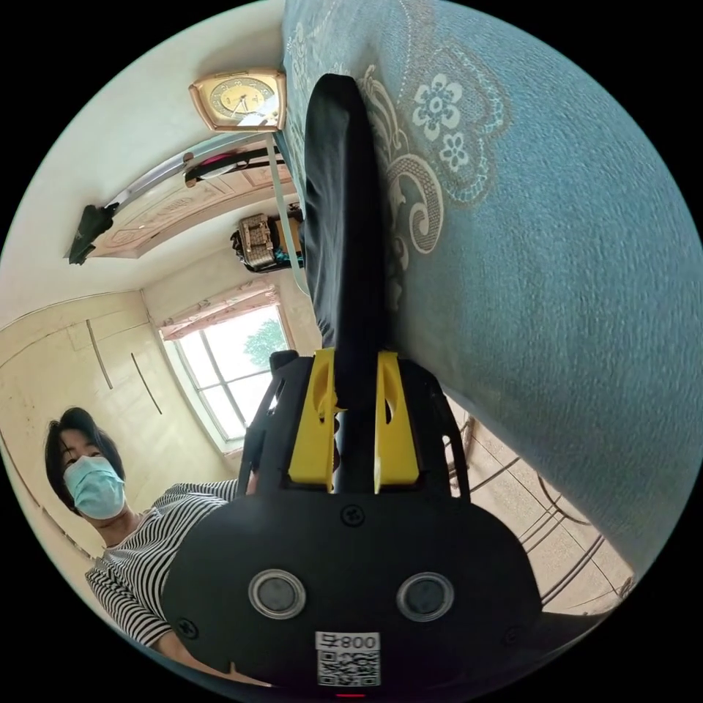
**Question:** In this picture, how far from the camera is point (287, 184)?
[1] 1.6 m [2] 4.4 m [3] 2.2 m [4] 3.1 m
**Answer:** [1]

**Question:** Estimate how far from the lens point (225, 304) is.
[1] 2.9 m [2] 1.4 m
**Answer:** [1]

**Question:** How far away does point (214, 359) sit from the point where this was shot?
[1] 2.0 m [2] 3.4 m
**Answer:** [2]

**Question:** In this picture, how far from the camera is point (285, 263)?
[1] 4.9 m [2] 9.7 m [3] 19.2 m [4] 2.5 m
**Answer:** [4]

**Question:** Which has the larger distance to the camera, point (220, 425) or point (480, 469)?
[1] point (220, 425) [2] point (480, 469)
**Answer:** [1]

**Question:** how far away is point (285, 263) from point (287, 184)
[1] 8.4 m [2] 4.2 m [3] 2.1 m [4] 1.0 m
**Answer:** [4]

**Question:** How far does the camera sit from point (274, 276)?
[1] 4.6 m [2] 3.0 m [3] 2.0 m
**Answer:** [2]

